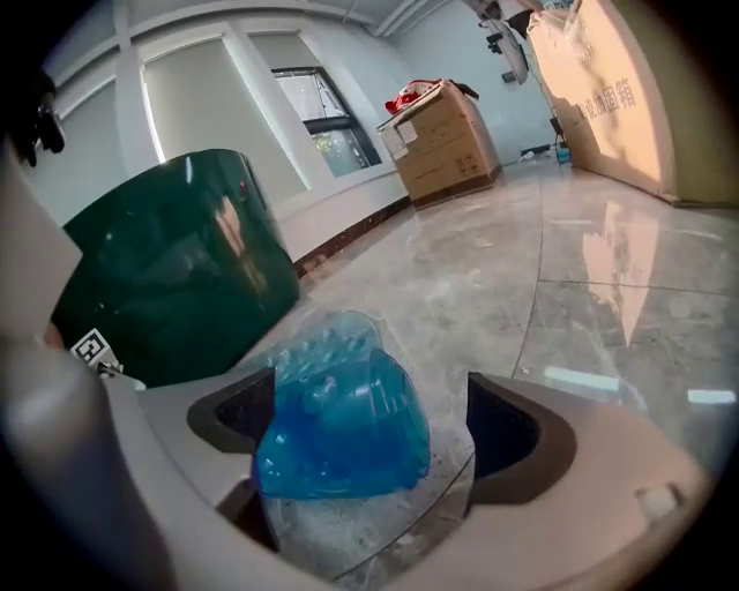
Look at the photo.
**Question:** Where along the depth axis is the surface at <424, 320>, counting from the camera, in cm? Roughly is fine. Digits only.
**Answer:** 21

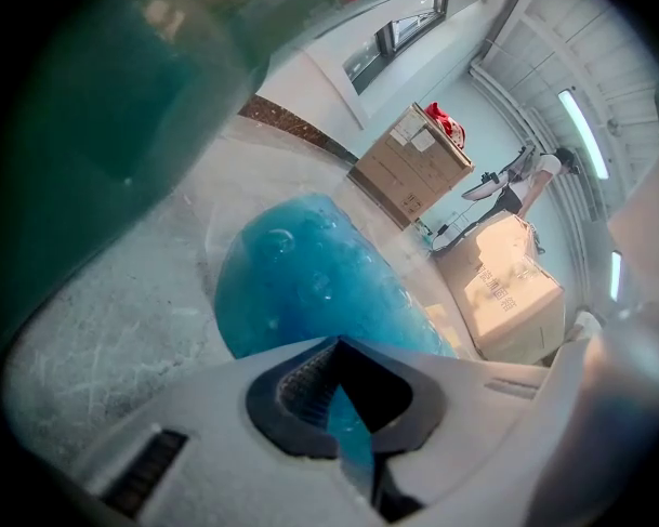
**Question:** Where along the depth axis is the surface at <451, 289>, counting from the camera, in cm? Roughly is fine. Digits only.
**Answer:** 81

